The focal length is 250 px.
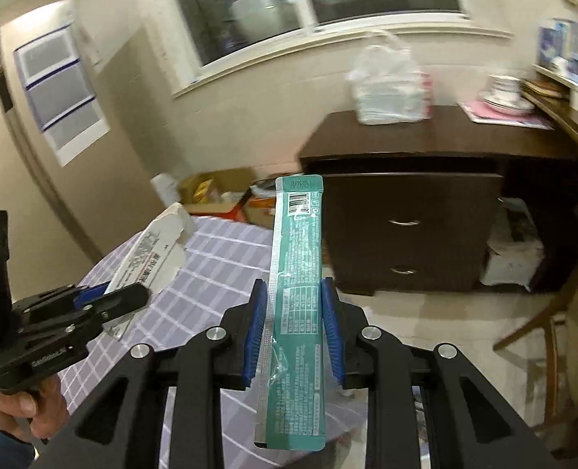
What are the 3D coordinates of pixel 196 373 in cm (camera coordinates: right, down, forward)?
(-2.6, 3.9, 6.1)

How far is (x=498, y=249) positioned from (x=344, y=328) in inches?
35.24

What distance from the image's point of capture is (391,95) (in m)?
0.63

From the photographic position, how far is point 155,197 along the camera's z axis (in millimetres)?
1168

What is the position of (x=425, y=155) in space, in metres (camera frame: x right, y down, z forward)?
(0.329, -0.187, 0.527)

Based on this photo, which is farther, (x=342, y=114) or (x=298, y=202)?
(x=342, y=114)

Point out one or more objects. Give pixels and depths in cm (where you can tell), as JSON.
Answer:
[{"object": "wooden chair", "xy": [551, 359]}, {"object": "long teal wrapper", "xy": [297, 298], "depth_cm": 11.9}, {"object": "dark wooden cabinet", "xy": [412, 199], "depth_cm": 61.7}]

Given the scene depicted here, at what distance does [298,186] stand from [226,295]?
7.73 inches

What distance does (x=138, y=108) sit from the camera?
129.6 cm

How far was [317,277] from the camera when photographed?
0.12m

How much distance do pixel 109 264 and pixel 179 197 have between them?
1.06 metres

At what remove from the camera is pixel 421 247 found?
72.8 cm

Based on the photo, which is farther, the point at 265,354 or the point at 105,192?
the point at 105,192

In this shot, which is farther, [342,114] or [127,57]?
[127,57]

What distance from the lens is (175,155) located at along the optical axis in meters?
1.49

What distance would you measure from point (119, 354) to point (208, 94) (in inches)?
47.40

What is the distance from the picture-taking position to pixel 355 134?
2.283 ft

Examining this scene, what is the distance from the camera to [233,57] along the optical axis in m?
1.02
